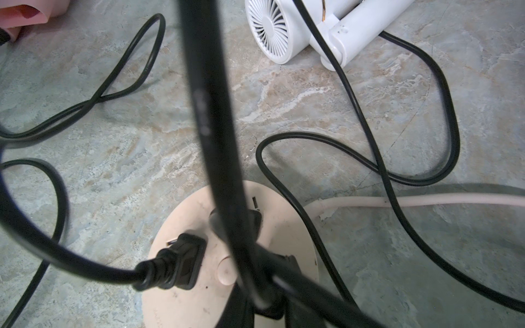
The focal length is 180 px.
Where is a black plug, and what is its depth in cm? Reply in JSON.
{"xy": [170, 270], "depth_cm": 9.2}
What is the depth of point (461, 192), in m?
0.14
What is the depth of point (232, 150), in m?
0.04
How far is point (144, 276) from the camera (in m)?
0.08
